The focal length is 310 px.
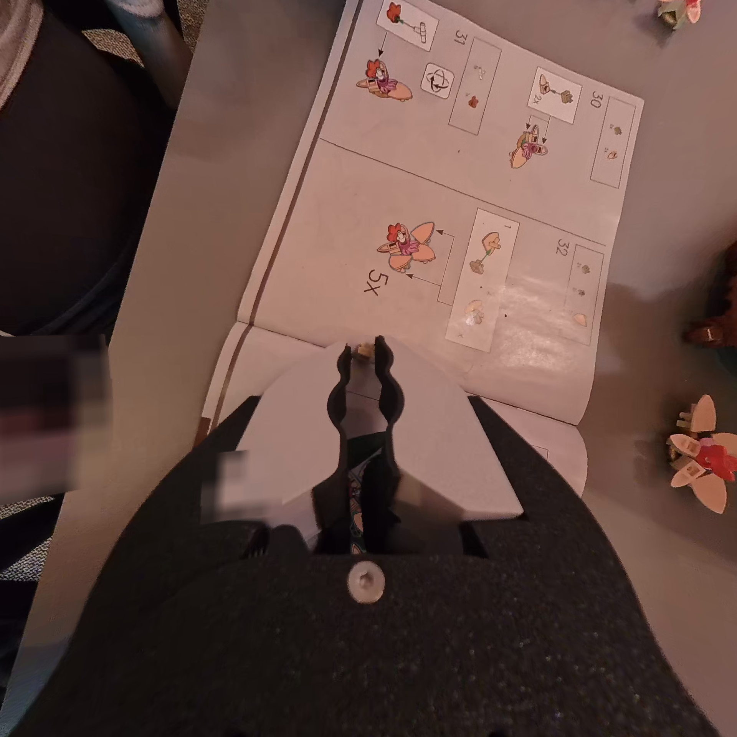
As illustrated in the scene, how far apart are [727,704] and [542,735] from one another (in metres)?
0.23

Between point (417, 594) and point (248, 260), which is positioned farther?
point (248, 260)

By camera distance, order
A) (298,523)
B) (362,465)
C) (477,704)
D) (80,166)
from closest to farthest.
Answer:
(477,704), (298,523), (362,465), (80,166)

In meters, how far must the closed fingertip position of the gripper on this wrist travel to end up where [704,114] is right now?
0.26

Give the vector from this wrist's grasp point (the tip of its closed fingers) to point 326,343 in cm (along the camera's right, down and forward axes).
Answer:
(-1.9, -0.2, 0.4)

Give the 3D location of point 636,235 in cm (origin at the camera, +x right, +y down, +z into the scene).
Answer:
(15.2, -7.5, 17.5)

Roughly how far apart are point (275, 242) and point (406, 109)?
0.10 meters

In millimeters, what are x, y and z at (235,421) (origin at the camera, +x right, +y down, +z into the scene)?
(-36, 14, 84)

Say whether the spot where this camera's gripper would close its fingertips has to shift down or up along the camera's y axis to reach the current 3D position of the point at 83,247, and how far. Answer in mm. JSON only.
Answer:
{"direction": "up", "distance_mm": 70}

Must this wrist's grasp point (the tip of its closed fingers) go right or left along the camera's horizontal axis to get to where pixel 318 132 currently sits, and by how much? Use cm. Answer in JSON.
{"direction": "left", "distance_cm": 2.4}

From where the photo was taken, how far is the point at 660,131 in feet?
0.60

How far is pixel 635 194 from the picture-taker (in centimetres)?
17.8

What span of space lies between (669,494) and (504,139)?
0.686 ft

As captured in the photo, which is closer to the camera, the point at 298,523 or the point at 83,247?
the point at 298,523

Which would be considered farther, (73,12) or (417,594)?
(73,12)

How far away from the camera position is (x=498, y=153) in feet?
0.56

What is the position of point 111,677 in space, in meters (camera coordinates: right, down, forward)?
(-0.033, 0.040, 0.040)

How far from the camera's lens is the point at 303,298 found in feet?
0.49

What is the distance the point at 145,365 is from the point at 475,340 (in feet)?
0.51

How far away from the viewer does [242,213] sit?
0.490 ft

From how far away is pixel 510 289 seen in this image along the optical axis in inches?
6.38

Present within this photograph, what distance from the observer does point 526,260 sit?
0.17 meters

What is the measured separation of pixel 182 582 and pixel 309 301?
0.12 meters

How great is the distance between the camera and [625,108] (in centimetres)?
18.3

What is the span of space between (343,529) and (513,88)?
25.1 cm

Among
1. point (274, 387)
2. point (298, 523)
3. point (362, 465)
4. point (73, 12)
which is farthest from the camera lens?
point (73, 12)

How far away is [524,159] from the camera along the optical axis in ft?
0.56
